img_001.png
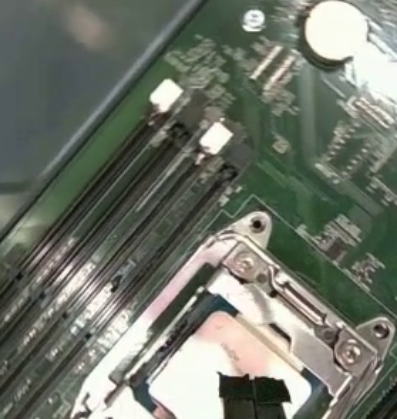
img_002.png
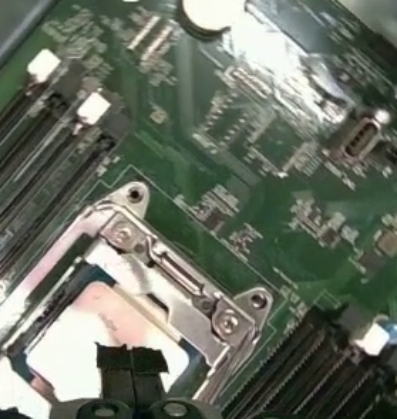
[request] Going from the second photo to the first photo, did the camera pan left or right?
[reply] left
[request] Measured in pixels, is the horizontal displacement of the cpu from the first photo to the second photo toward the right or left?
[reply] left
